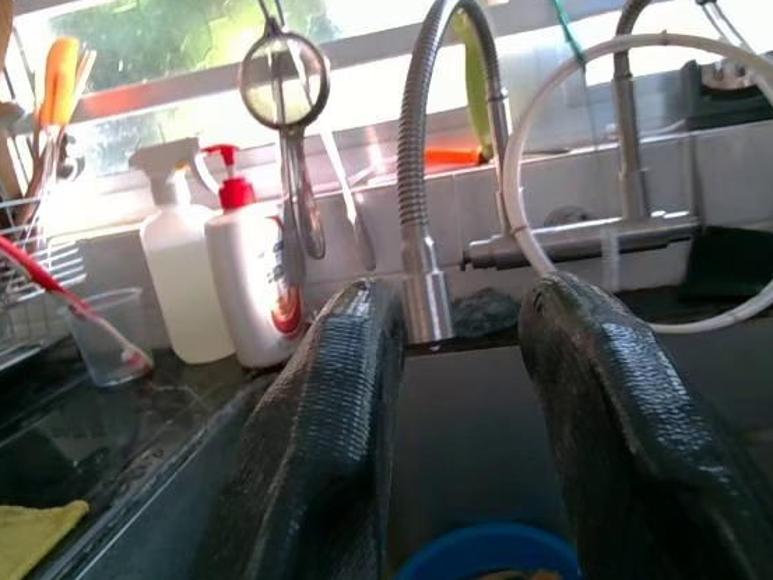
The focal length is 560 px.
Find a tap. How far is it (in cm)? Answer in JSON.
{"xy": [425, 302], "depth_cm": 26.4}
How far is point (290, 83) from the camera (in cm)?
48.0
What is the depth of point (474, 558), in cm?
46.6
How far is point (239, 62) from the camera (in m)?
0.49
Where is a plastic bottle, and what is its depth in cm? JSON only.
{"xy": [174, 242], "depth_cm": 48.2}
